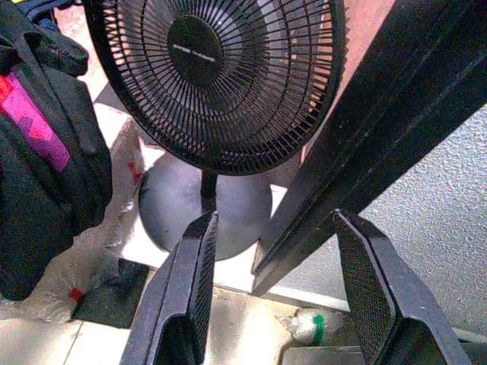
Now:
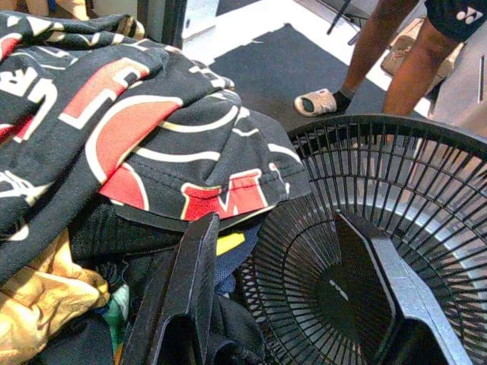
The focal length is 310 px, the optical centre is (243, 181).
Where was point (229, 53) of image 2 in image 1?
out of view
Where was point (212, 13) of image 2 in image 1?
out of view
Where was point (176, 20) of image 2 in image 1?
out of view
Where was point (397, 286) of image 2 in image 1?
on the gripper
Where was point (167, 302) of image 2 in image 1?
on the gripper
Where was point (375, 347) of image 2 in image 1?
on the gripper
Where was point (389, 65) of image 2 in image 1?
out of view
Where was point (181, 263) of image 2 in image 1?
on the gripper
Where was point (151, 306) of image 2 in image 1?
on the gripper
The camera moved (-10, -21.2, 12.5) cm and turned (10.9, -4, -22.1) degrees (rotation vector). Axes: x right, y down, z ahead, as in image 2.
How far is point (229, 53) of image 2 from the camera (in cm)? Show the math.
Match in image 1: out of view, so can't triangulate
Depth ≈ 121.0 cm
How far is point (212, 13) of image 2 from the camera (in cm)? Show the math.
Match in image 1: out of view, so can't triangulate
Depth ≈ 109.1 cm
